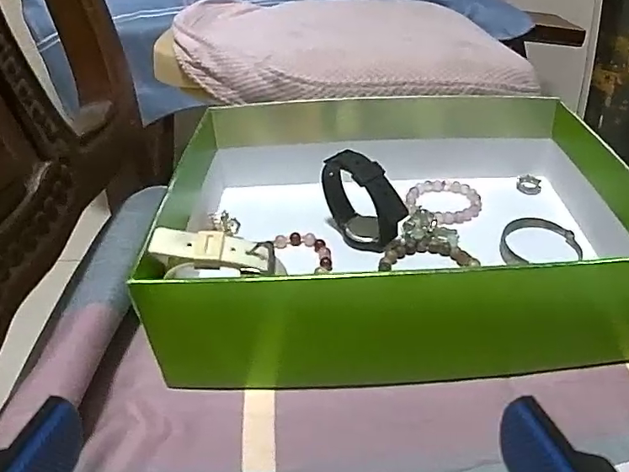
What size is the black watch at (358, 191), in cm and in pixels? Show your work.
Real size ≈ 6.6 cm
Edge pixels: (337, 153), (387, 244)
Size in the image = √((387 − 337)² + (244 − 153)²) = 104 px
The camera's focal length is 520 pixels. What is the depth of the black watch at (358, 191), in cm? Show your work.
Distance from the camera = focal length × real size / size in the image = 520 × 6.6 / 104 = 33.0 cm
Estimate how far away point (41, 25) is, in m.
0.822
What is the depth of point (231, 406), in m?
0.246
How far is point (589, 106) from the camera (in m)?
1.133
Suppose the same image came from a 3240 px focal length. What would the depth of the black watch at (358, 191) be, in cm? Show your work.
Distance from the camera = focal length × real size / size in the image = 3240 × 6.6 / 104 = 205.6 cm
